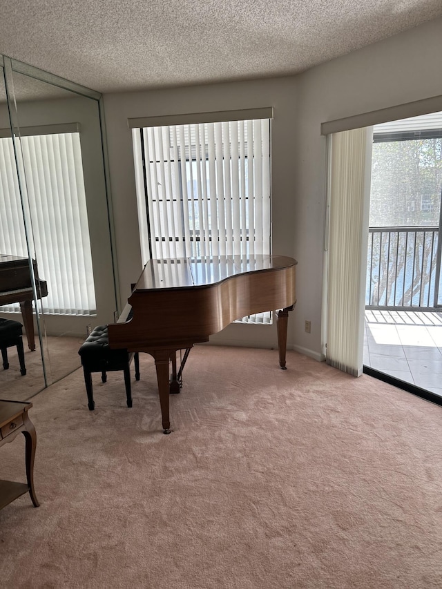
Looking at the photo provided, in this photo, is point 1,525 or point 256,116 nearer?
point 1,525

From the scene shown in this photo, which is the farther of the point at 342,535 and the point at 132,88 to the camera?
the point at 132,88

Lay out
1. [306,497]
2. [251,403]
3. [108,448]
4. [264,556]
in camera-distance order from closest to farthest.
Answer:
[264,556]
[306,497]
[108,448]
[251,403]

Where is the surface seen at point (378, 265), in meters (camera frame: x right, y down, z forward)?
(1.97, -0.36, 5.25)

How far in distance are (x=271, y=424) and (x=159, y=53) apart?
104 inches

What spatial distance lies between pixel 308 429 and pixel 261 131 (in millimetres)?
2577

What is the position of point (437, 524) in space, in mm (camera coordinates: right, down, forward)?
(982, 1043, 1895)

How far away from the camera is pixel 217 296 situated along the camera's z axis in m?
2.58

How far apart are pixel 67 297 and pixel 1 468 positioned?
156cm

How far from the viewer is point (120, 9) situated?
86.0 inches

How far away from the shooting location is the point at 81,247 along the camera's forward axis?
12.2 feet

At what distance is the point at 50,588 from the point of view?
1639mm

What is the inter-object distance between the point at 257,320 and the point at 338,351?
88cm

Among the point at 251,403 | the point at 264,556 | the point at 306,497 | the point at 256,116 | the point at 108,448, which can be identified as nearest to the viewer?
the point at 264,556

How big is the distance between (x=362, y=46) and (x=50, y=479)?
11.1 feet

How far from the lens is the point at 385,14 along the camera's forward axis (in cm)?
236

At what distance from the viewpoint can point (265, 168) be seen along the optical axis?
384 cm

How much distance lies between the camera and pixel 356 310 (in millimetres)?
3371

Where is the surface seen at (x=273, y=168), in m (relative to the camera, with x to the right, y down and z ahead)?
(0.48, -1.14, 3.79)

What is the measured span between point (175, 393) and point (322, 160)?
225cm

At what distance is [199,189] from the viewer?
3.94m

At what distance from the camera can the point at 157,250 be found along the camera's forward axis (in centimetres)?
420

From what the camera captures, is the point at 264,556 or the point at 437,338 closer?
the point at 264,556
